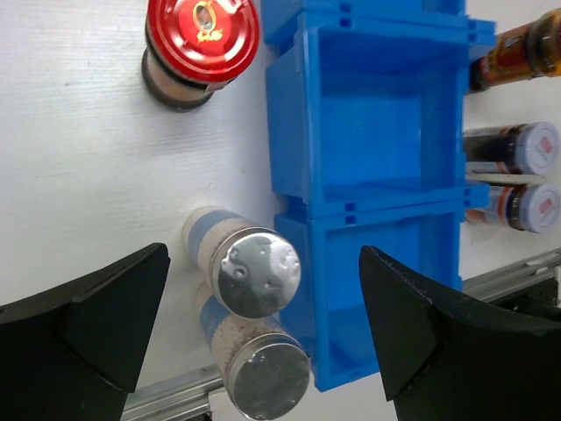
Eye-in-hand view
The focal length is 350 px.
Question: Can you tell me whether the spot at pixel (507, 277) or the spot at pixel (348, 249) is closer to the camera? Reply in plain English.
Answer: the spot at pixel (348, 249)

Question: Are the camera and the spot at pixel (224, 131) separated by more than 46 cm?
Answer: nope

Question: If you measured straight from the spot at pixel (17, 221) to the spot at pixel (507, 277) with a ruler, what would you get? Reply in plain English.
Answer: It comes to 65.1 cm.

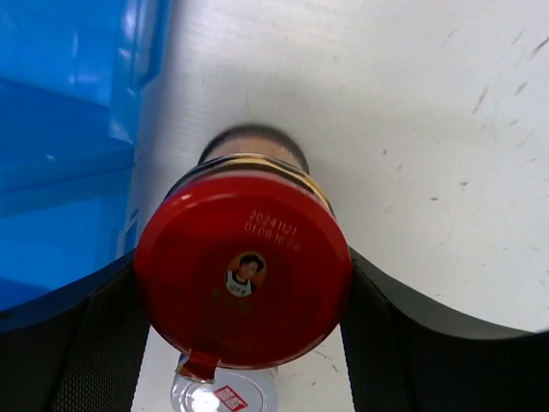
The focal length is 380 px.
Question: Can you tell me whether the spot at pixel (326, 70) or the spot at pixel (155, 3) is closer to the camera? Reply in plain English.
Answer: the spot at pixel (155, 3)

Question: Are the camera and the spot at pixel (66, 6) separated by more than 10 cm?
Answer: yep

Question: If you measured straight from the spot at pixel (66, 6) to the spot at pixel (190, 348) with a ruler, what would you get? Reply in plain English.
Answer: It comes to 20.2 cm.

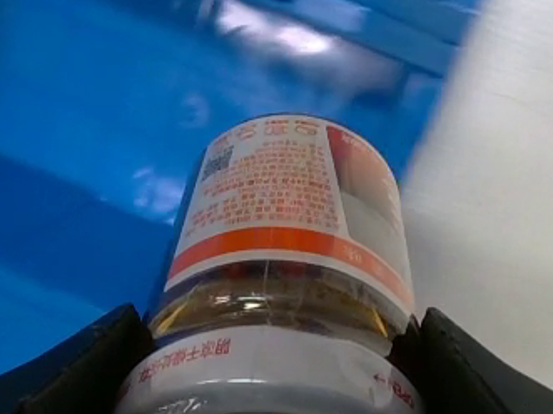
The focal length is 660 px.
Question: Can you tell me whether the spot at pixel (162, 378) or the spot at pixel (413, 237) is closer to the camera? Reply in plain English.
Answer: the spot at pixel (162, 378)

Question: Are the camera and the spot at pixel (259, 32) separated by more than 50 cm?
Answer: nope

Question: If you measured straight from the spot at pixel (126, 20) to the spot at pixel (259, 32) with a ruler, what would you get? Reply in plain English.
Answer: It comes to 7.0 cm.

